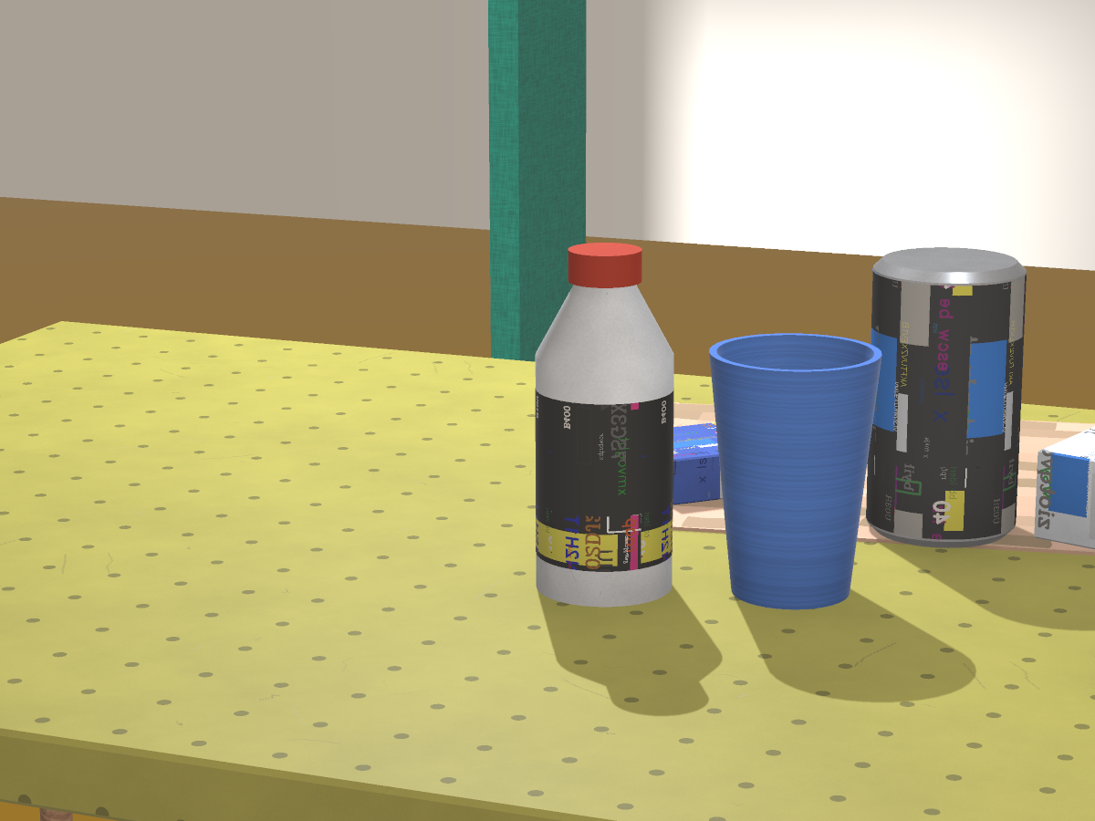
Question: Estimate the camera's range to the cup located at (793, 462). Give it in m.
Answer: 1.051

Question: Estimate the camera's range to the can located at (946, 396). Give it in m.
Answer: 1.129

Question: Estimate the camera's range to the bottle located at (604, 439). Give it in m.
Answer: 1.059

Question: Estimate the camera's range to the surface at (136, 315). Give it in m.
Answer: 5.281

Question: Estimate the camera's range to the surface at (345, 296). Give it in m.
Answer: 5.451

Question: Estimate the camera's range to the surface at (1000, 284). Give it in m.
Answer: 1.122

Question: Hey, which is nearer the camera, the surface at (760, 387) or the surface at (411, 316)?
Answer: surface at (760, 387)

